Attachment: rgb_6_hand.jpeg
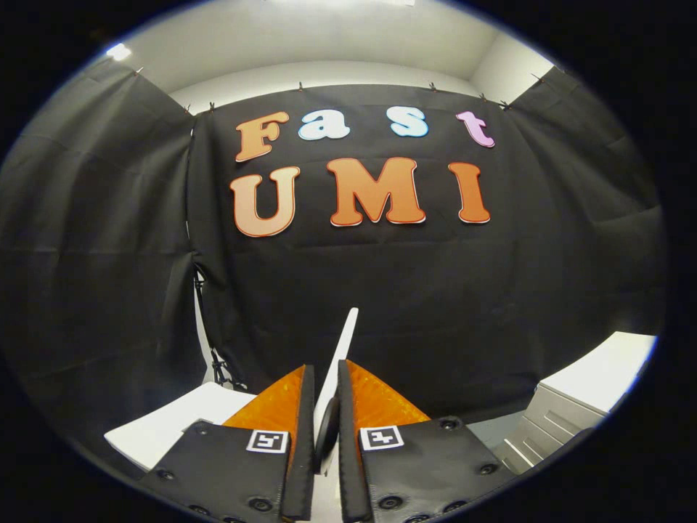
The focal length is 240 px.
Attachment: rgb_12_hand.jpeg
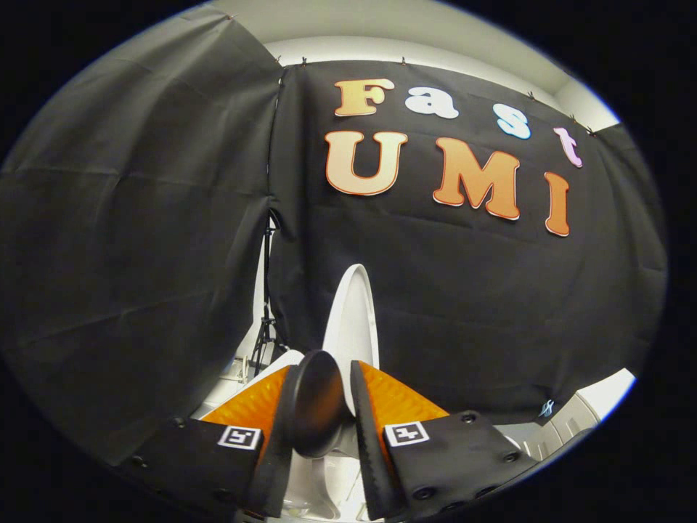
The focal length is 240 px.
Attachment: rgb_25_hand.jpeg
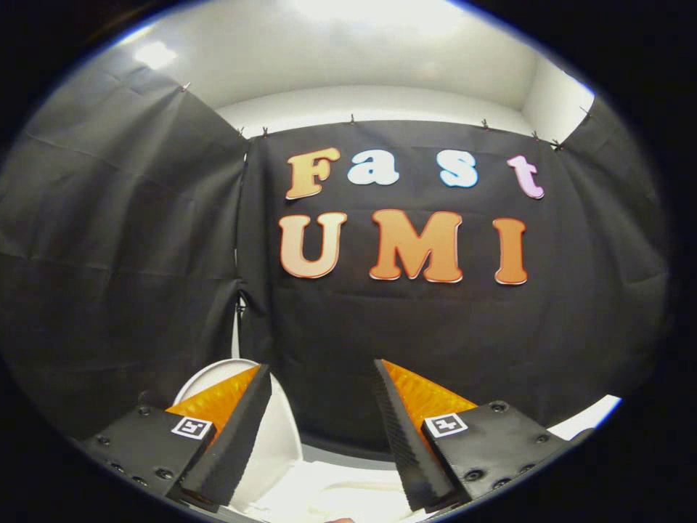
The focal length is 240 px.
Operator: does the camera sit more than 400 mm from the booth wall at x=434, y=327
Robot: yes
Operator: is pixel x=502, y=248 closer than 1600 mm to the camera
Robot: yes
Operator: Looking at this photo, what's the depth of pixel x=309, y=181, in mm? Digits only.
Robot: 1127
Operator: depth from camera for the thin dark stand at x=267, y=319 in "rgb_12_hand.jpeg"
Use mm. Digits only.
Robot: 1049
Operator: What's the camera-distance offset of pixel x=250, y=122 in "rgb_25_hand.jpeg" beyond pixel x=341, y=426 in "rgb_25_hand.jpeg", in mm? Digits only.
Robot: 385
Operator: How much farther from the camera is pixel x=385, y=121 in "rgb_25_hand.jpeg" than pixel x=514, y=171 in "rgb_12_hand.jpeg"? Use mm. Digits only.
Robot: 386
